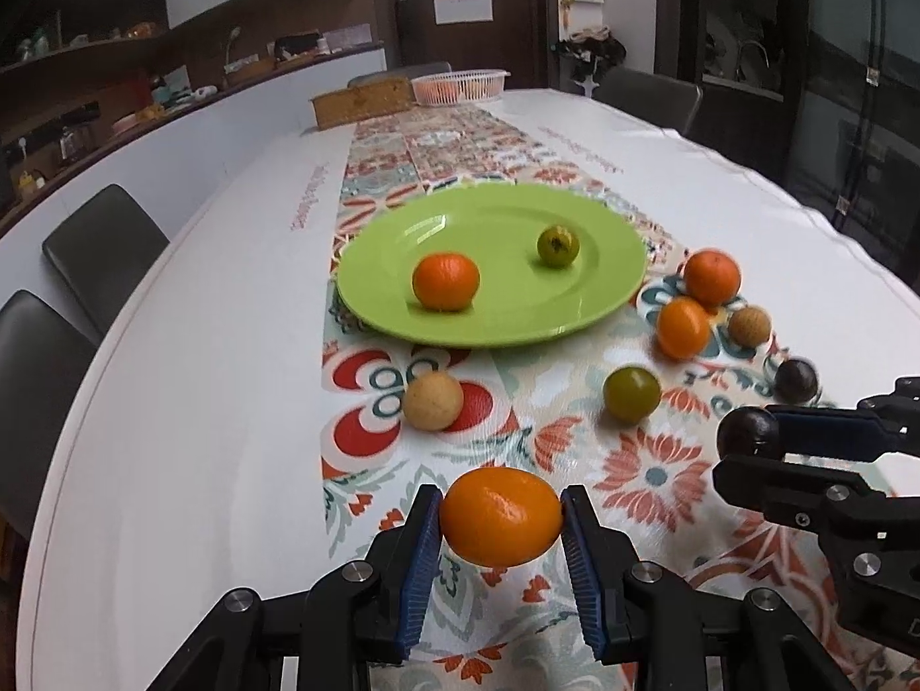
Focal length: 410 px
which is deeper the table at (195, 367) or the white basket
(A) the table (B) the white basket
(B) the white basket
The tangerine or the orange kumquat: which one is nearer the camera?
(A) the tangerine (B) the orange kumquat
(B) the orange kumquat
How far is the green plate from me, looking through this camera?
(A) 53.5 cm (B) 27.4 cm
(B) 27.4 cm
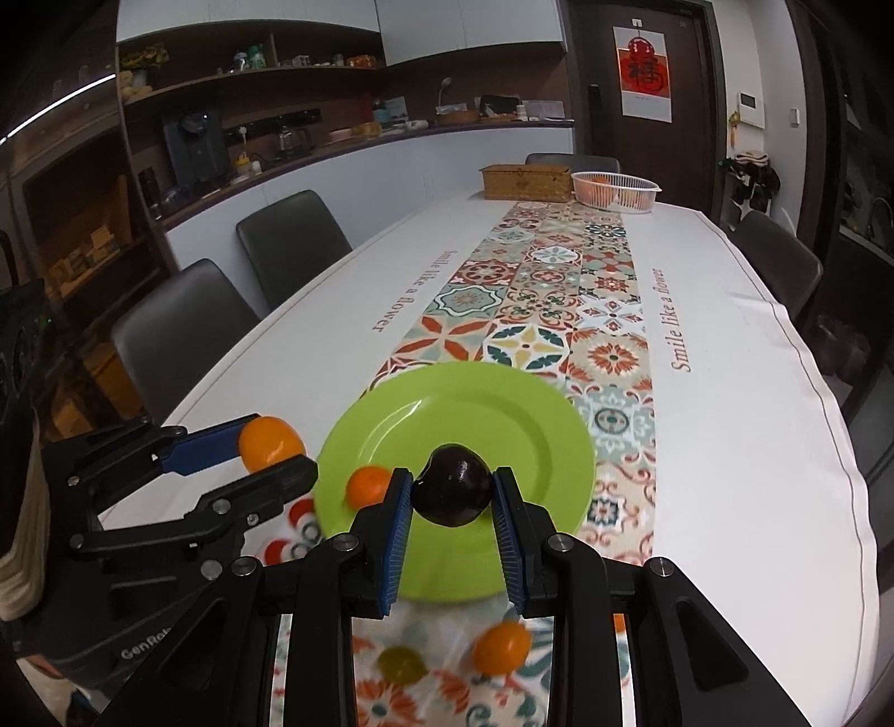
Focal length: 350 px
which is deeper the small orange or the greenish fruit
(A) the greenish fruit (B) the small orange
(B) the small orange
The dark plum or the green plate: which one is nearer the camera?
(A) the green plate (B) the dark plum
(B) the dark plum
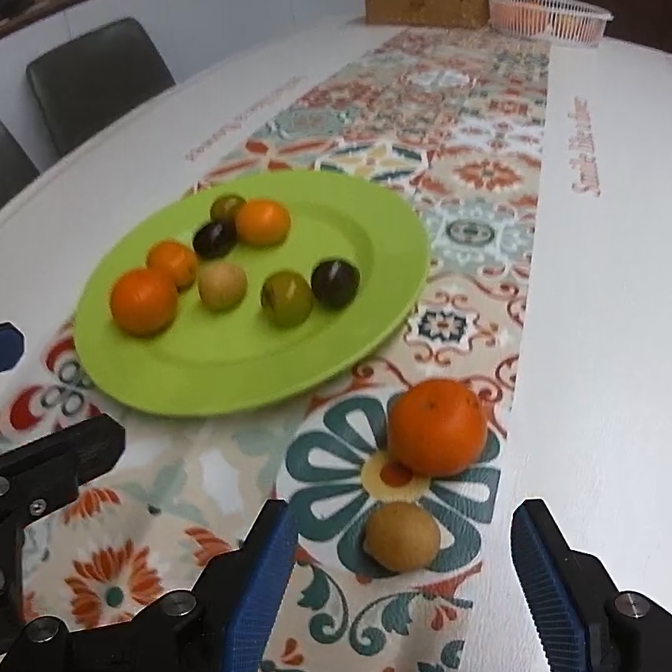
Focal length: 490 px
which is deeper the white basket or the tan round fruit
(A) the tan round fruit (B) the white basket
(B) the white basket
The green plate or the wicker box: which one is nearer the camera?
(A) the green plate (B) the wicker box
(A) the green plate
